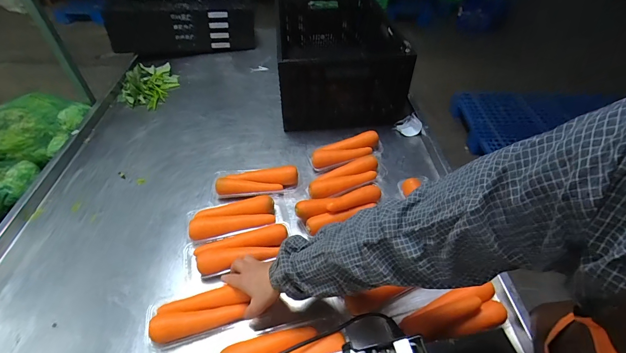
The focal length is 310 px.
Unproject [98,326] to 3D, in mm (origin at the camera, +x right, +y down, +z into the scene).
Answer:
(-408, 285, 580)

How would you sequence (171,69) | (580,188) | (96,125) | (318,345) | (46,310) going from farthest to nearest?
(171,69) → (96,125) → (46,310) → (318,345) → (580,188)

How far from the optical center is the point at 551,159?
242mm

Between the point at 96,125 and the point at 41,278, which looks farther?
the point at 96,125

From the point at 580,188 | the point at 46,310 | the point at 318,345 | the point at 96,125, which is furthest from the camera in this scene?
the point at 96,125

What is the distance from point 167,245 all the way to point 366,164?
1.785 feet

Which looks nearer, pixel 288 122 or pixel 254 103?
pixel 288 122

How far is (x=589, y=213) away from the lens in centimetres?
21.2

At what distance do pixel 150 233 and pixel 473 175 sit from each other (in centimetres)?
69.6

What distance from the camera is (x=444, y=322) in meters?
0.550

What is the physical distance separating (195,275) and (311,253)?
0.300 m

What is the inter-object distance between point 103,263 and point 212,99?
65.9 centimetres

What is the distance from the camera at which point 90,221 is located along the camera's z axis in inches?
30.08

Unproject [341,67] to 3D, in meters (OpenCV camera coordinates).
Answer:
(0.083, -0.315, 0.884)

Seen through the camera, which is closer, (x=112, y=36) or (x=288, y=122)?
(x=288, y=122)

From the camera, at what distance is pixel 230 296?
1.922 ft

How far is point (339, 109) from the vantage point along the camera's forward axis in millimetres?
1001

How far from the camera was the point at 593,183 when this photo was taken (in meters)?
0.209

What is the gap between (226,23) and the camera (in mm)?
1314

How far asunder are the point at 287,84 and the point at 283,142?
0.179m

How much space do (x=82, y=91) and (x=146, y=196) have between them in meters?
0.891

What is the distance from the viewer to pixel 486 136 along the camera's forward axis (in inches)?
79.51

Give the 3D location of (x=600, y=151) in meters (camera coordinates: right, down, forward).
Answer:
(0.195, -0.017, 0.207)
